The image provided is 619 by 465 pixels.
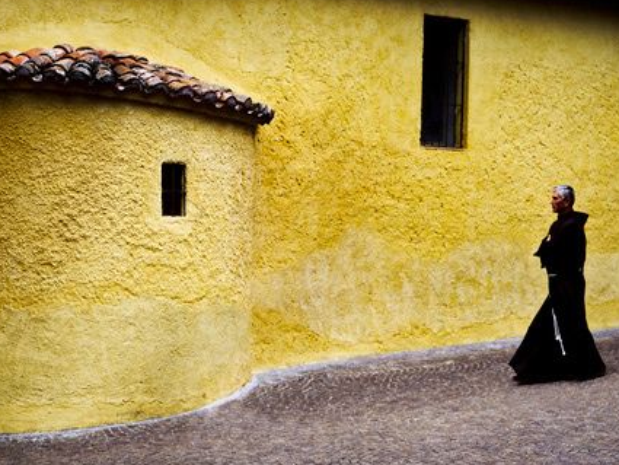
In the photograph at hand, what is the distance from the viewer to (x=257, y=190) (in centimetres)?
977

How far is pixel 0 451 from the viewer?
723 cm

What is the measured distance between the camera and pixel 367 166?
10.5 meters

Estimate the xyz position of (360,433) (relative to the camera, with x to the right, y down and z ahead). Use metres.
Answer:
(0.40, 1.57, 7.46)

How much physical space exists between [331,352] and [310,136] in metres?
2.34

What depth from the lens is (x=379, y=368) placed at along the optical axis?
9.99m

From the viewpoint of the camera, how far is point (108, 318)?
7753 mm

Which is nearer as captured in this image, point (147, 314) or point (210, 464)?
point (210, 464)

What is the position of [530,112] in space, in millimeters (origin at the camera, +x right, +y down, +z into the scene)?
(2711, -1463, 11598)

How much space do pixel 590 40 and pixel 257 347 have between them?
5.92 m

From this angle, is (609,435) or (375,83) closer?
(609,435)

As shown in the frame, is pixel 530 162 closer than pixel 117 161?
No

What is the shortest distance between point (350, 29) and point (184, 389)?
4.48 meters

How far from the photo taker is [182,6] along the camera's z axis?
943 cm

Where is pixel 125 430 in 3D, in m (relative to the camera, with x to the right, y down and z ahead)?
(-1.48, 1.60, 7.67)

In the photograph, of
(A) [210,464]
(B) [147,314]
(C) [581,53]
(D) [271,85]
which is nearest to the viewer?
(A) [210,464]

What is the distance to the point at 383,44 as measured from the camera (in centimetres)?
1062

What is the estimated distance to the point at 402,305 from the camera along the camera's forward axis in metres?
10.7

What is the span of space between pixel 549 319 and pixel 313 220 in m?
2.65

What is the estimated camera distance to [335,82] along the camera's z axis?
10319 millimetres

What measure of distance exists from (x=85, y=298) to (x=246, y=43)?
11.4ft

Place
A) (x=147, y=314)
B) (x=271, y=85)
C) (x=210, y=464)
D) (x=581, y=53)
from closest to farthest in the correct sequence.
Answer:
(x=210, y=464), (x=147, y=314), (x=271, y=85), (x=581, y=53)

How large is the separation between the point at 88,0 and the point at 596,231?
22.7ft
